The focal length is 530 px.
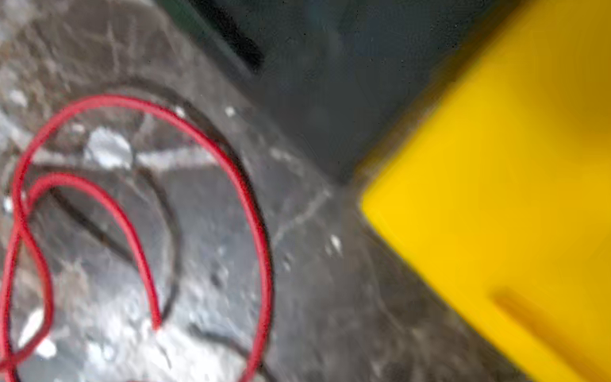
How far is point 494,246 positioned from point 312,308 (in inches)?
1.93

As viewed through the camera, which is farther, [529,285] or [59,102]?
[59,102]

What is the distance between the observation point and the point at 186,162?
0.097 meters

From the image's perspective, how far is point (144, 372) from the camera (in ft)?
0.330

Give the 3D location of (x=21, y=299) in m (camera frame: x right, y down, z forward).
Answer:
(-0.059, 0.021, 0.104)

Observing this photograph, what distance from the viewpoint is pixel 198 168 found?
9.6 cm

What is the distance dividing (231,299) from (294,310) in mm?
12

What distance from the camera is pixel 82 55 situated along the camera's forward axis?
98mm

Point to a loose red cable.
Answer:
[266,263]

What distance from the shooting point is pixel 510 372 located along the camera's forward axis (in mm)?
91

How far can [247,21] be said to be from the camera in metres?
0.057

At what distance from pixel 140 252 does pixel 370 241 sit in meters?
0.043

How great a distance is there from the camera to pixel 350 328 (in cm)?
9.4

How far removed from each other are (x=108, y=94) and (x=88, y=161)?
13 mm

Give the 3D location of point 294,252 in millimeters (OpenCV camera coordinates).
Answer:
(-2, 10, 95)

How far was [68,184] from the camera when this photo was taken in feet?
0.329

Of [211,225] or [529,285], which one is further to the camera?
[211,225]
